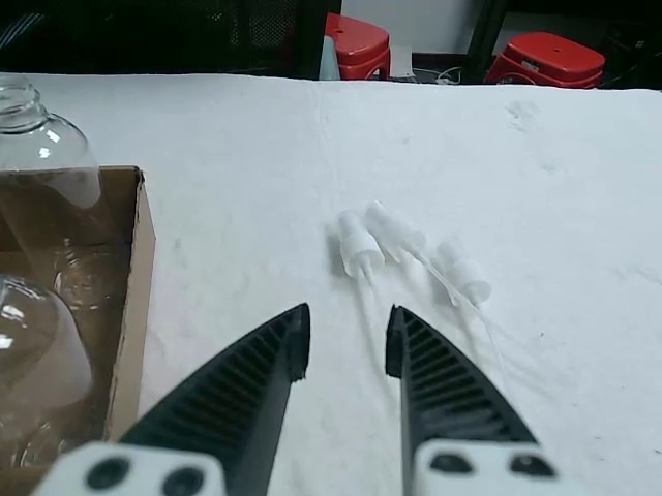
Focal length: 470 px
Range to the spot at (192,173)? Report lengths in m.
Roughly 0.376 metres
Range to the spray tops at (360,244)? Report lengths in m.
Roughly 0.310 metres
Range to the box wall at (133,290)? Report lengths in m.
Roughly 0.231 metres
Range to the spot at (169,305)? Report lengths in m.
Roughly 0.285 metres
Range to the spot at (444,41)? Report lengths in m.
Roughly 1.536 metres
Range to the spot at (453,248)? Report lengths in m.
Roughly 0.327 metres
